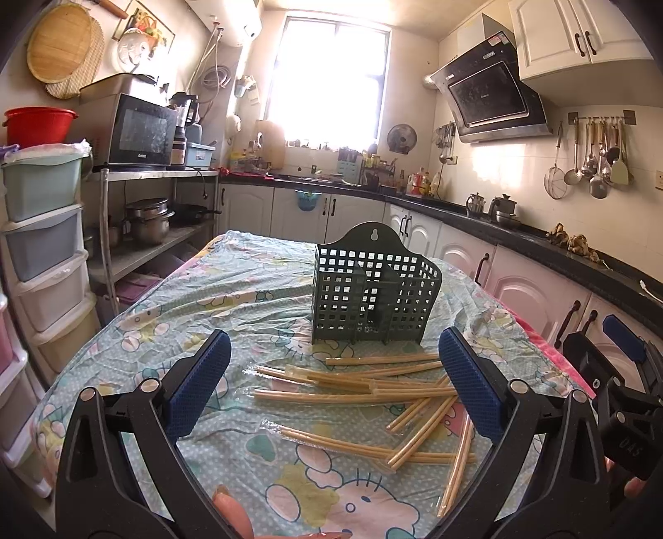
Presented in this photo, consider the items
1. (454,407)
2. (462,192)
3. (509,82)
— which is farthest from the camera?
(462,192)

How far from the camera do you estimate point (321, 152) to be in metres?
2.212

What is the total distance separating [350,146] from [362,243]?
216.9 centimetres

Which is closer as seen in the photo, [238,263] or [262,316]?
[262,316]

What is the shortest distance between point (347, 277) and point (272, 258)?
0.365 meters

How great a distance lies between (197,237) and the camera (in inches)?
65.99

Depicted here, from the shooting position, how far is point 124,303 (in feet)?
2.319

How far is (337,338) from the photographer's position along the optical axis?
1.165ft

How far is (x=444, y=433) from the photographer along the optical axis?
203 millimetres

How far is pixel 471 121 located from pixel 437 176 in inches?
23.13

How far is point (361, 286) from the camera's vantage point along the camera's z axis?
0.328 m

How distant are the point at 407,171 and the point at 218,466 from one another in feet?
8.178

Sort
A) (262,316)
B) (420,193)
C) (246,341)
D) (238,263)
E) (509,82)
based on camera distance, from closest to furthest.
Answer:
1. (246,341)
2. (262,316)
3. (238,263)
4. (509,82)
5. (420,193)

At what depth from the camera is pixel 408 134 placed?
2163 millimetres

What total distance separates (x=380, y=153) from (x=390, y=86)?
0.755 metres

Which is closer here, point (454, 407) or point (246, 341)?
point (454, 407)

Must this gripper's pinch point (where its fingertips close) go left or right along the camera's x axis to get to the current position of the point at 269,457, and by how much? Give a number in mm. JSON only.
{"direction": "left", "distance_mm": 52}

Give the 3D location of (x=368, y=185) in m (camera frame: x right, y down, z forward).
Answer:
(0.334, -0.706, 2.200)

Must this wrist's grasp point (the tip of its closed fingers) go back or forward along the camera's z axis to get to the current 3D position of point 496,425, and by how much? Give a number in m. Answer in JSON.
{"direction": "back", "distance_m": 0.076}

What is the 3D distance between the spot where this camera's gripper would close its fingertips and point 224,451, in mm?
158

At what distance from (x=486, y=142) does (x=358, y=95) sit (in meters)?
1.355

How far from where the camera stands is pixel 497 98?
1.009m

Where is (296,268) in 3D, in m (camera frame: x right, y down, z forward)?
(-0.080, 0.009, 0.604)

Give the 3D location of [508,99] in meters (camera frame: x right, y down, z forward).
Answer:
(0.991, -0.920, 0.936)

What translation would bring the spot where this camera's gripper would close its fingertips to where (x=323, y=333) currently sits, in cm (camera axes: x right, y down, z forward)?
(-0.9, 6.2, 21.8)

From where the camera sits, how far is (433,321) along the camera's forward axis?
438mm

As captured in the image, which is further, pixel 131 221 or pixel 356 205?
pixel 356 205
